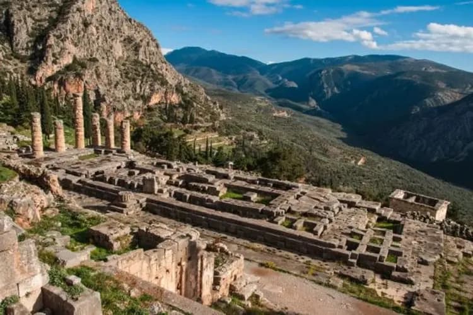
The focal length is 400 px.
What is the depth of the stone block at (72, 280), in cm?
787.9
